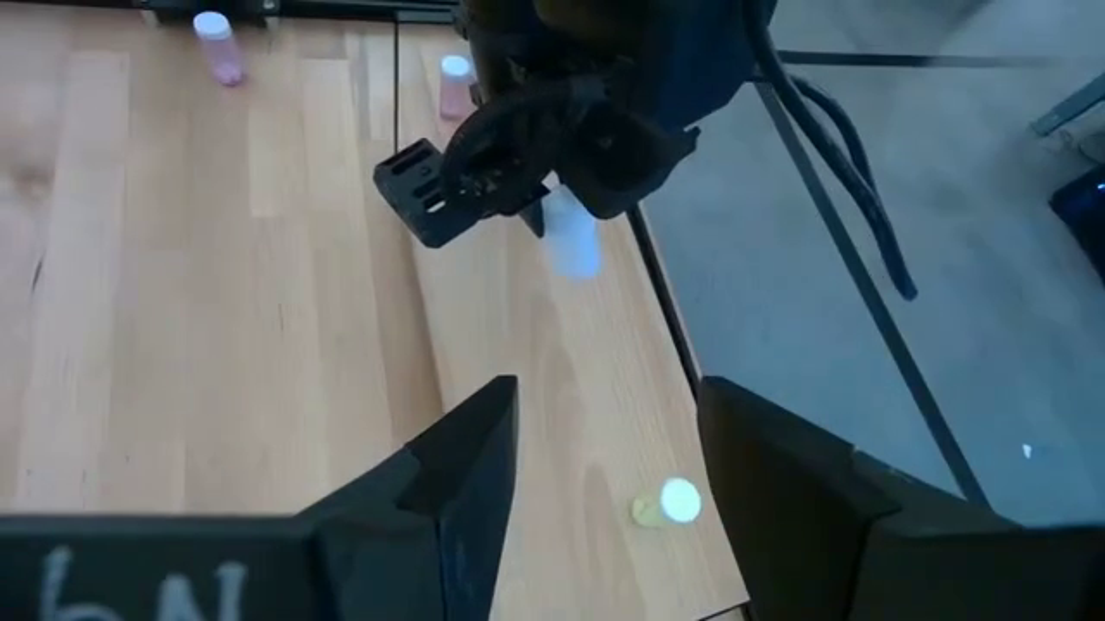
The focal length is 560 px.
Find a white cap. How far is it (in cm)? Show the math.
Pixel: (681, 499)
Edge pixels: (681, 478), (681, 523)
Size in pixels = 523 - 478 = 45 px
Actual size ~ 2.7 cm
Distance = focal length * actual size / size in pixels = 560 * 2.7 / 45 = 33.6 cm
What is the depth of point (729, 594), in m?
0.390
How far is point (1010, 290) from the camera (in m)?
2.031
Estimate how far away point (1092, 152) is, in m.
2.551
